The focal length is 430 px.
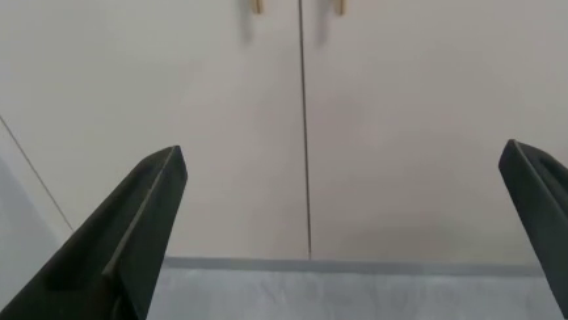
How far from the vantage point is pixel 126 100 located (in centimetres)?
48.7

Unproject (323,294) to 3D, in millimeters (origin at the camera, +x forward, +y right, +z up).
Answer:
(715, 66, -226)

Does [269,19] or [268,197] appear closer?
[269,19]

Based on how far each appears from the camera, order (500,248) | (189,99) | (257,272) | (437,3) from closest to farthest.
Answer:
(437,3)
(189,99)
(500,248)
(257,272)

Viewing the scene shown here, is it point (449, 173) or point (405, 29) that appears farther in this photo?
point (449, 173)

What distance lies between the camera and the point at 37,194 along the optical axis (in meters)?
0.605

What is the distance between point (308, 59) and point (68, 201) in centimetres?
39.8

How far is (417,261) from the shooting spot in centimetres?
63.1

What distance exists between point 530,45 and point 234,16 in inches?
11.08

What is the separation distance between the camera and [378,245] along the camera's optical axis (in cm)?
61.2

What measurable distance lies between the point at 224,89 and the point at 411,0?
205 millimetres

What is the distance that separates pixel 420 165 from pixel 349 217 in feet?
0.404

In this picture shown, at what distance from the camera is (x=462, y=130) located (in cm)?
47.0

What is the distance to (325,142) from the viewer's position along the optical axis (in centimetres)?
49.7

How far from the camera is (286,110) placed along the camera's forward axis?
473 mm

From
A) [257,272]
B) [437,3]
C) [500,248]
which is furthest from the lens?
[257,272]

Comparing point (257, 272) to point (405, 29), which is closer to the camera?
point (405, 29)

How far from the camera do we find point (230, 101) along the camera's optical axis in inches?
18.60

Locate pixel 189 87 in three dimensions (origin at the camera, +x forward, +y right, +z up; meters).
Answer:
(0.465, -0.099, 0.077)

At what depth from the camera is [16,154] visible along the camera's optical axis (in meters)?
0.560

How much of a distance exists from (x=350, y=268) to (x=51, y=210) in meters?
0.470

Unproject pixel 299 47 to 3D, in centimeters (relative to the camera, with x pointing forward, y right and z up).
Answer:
(42.3, 1.6, 10.9)

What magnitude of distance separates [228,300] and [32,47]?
1.533 ft
